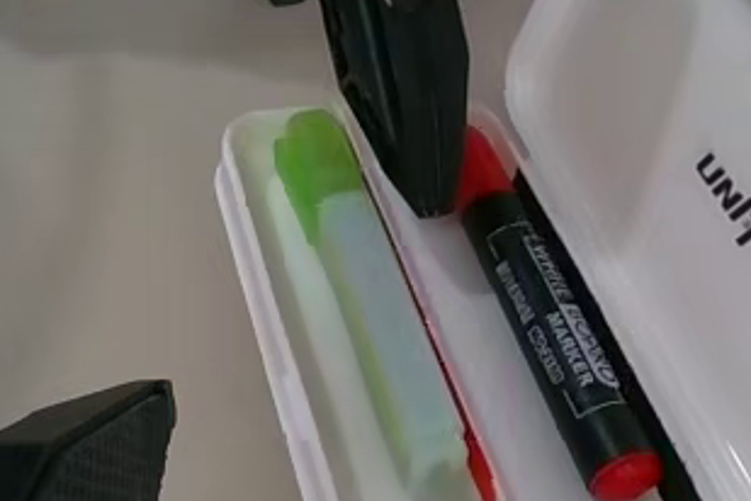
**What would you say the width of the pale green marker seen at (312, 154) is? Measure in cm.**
~1.9 centimetres

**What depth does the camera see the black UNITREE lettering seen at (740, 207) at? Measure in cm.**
~21.5 centimetres

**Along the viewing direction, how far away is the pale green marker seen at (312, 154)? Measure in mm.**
~272 millimetres

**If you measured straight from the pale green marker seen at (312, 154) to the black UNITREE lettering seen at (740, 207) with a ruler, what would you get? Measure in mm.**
~119 millimetres

